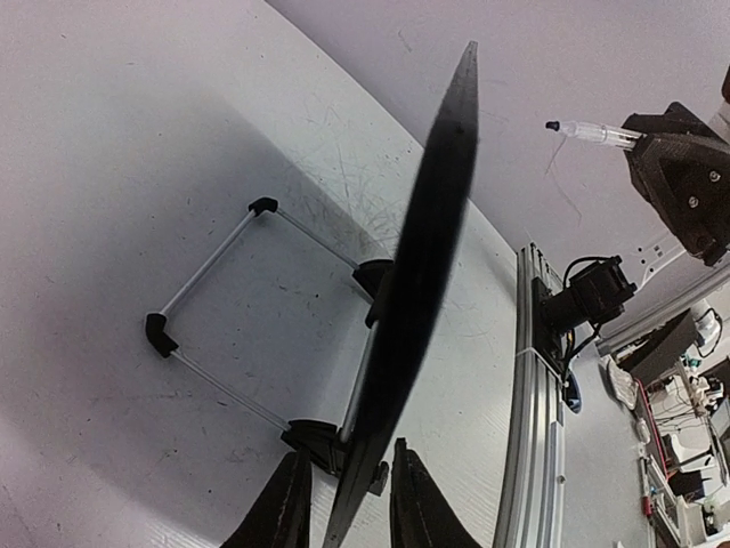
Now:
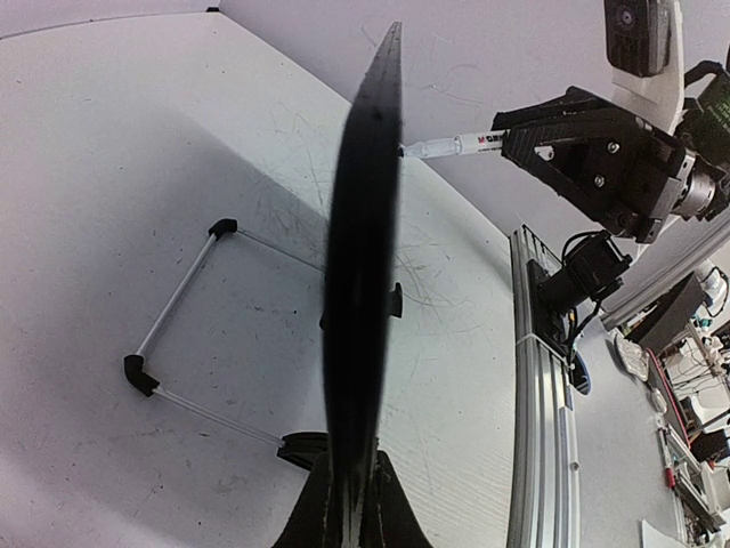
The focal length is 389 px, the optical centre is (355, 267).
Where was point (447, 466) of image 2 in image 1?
[445, 462]
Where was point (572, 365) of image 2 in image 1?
[566, 383]
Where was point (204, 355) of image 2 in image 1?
[228, 326]
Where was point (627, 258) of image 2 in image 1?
[632, 287]
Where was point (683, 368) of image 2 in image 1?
[668, 405]
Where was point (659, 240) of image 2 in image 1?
[662, 273]
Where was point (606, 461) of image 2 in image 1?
[589, 480]
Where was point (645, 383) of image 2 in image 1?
[631, 411]
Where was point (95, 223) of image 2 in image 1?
[131, 183]
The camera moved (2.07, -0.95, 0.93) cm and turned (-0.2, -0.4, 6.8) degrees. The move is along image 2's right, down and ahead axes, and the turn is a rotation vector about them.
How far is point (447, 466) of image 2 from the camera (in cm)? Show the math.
Match in image 1: (445, 462)
Lens distortion: too large to triangulate
Estimated depth ≈ 28.3 cm
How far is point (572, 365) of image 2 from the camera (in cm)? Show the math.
Match in image 1: (566, 383)
Lens distortion: too large to triangulate
Estimated depth ≈ 49.9 cm
